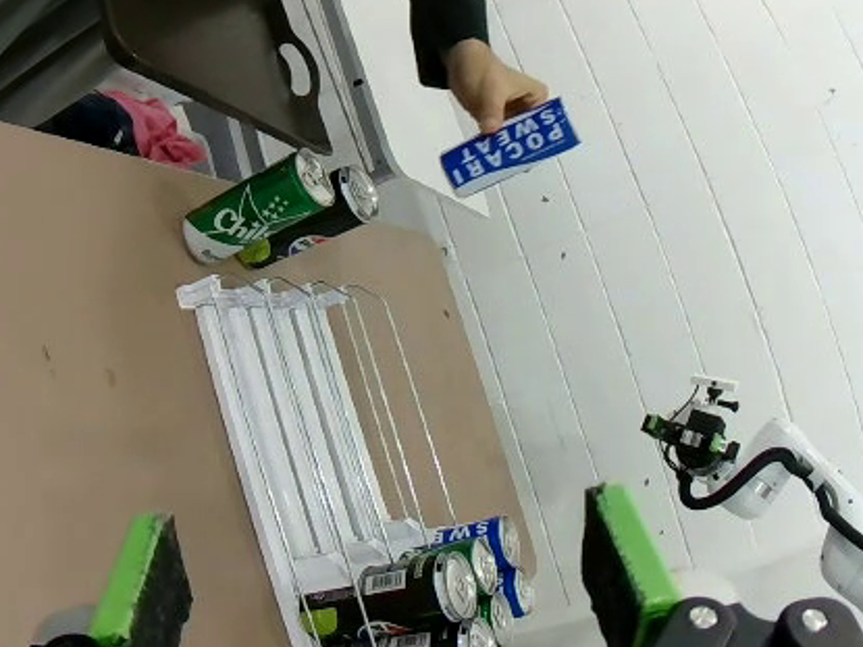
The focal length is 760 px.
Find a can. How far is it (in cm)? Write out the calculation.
Pixel: (294, 188)
Endpoints: (242, 182), (268, 234)
Span in pixels = √((268 - 242)² + (234 - 182)²) = 58 px
Real span ≈ 4.7 cm
Depth = focal length × real span / span in pixels = 760 × 4.7 / 58 = 61.6 cm
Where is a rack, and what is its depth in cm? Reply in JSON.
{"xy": [304, 371], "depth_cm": 71.9}
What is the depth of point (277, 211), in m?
0.593
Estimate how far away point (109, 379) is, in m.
0.492
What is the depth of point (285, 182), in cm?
58.3
